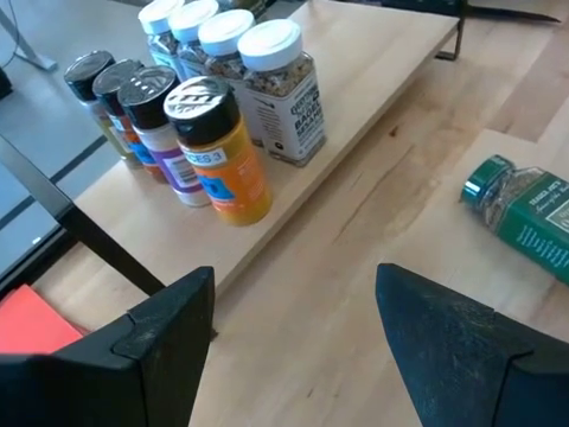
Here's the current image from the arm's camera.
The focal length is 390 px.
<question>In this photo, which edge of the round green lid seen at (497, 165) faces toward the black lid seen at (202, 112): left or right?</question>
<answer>left</answer>
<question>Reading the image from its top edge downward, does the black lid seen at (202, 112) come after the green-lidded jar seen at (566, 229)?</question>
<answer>no</answer>
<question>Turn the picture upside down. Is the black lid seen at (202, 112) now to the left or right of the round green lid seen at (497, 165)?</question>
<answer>right</answer>
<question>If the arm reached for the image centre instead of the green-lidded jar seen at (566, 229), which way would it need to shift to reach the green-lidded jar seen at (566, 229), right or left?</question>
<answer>right</answer>
